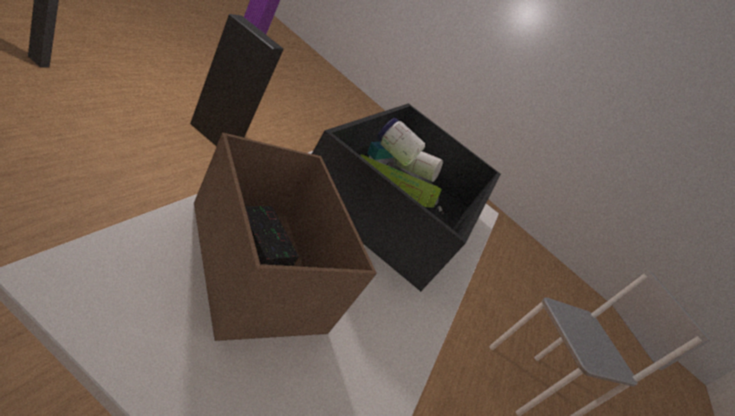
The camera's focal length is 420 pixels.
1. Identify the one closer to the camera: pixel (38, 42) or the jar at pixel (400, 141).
the jar at pixel (400, 141)
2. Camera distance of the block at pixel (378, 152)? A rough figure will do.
about 117 cm
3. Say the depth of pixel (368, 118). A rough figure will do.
about 114 cm
